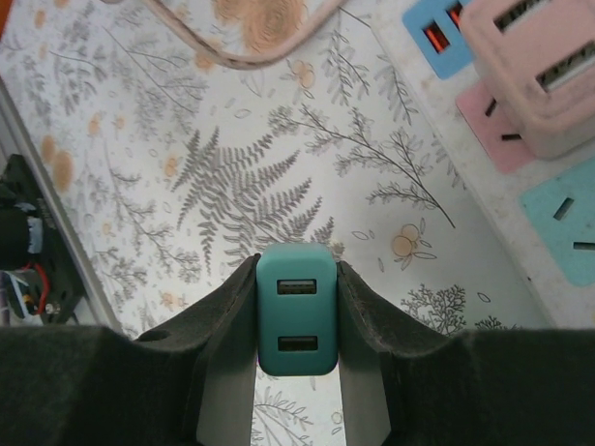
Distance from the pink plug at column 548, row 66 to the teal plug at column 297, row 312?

92 millimeters

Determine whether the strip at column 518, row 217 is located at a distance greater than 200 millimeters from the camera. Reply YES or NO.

NO

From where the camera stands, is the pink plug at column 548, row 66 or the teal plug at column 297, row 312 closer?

the pink plug

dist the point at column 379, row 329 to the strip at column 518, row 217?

78 millimeters

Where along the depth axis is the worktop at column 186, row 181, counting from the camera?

267 millimeters

